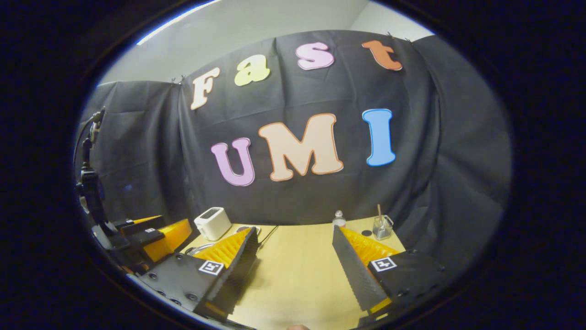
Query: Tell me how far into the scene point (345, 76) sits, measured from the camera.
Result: 57.3 cm
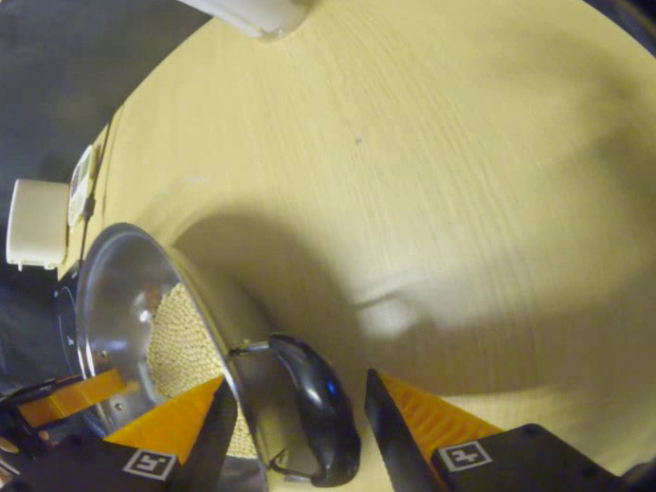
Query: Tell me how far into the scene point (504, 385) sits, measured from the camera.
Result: 12.1 cm
